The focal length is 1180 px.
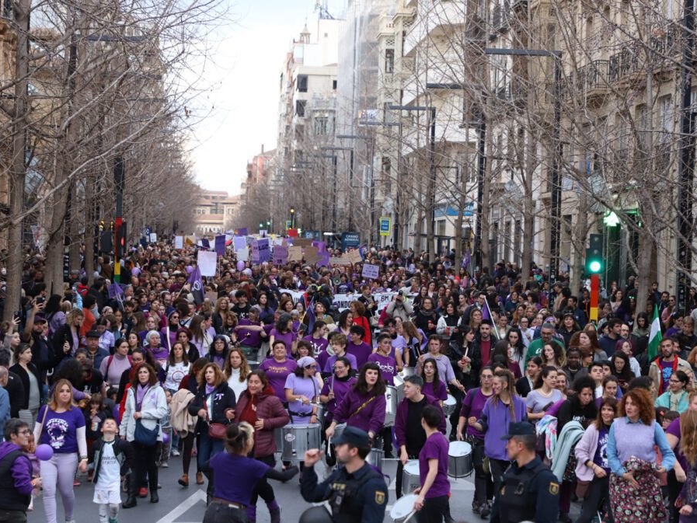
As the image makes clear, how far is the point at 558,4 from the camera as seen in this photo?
782 inches

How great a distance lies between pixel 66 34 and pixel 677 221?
12881 mm

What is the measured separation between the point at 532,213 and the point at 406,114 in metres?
31.6

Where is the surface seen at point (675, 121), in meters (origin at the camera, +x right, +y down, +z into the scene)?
(5.17, -2.21, 18.63)

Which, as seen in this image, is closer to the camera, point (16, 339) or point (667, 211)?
point (16, 339)

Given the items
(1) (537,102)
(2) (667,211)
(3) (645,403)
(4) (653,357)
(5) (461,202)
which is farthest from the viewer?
(5) (461,202)

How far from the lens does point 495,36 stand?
33.0 meters

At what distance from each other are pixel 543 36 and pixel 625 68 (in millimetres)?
2244

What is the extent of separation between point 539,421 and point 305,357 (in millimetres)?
2913

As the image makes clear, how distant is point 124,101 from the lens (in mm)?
18531

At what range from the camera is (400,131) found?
4362 centimetres

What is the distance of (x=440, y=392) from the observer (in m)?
11.4

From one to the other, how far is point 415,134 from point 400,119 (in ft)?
49.2

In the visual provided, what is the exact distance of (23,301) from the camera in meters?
20.3

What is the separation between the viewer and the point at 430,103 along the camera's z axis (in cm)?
3927

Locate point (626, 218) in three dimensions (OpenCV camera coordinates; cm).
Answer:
(427, -66, 1811)

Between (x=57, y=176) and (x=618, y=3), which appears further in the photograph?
(x=618, y=3)

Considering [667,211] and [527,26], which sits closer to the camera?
[667,211]

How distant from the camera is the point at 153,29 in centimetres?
1512

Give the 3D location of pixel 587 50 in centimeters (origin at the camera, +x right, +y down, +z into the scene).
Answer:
(379, -335, 1867)

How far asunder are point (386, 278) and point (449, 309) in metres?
12.4

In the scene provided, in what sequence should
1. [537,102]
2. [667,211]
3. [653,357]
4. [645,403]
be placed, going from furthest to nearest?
[537,102]
[667,211]
[653,357]
[645,403]

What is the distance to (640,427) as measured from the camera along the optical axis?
8.96 m
